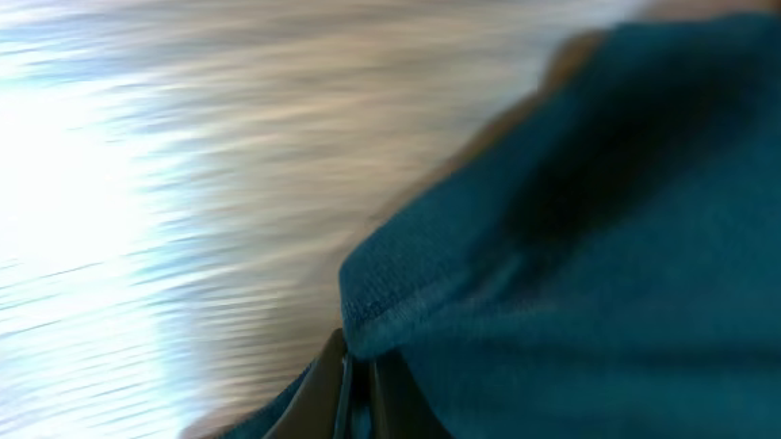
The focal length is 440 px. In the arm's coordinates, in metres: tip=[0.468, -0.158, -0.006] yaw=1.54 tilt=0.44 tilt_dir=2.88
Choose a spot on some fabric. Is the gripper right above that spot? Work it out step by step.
Fabric: pixel (573, 285)
Where the gripper would land: (358, 346)
Offset right in the picture ≈ 0.052 m
Offset up in the picture ≈ 0.013 m
Picture right, in the arm's axes = (cos(yaw), sin(yaw)) = (cos(1.54), sin(1.54)) = (0.031, 1.000)
Picture up, in the arm's axes = (-sin(yaw), cos(yaw)) = (-1.000, 0.031)
Move = offset right × picture right + offset up × picture up = 0.052 × (0.031, 1.000) + 0.013 × (-1.000, 0.031) = (-0.011, 0.052) m
Goal = tip + move = (0.468, -0.158) + (-0.011, 0.052) = (0.457, -0.106) m
Length of the move = √((-0.011)² + 0.052²) = 0.053 m
Lined up (within 0.02 m)? 0.053 ≥ 0.02, so no
